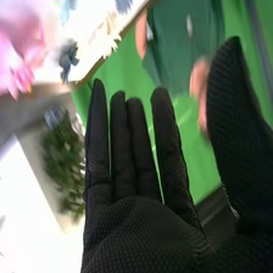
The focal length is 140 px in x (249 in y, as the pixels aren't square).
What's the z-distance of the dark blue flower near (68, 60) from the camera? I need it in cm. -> approx. 22.9 cm
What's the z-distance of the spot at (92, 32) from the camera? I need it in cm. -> approx. 25.0 cm
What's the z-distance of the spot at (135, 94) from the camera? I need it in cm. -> approx. 133.3 cm
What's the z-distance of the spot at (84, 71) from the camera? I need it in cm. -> approx. 34.9 cm
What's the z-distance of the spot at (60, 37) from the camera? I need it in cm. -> approx. 19.7 cm
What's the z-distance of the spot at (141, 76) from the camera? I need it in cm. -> approx. 131.8 cm
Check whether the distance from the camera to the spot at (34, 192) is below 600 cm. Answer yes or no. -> yes
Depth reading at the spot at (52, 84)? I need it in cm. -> approx. 27.4 cm
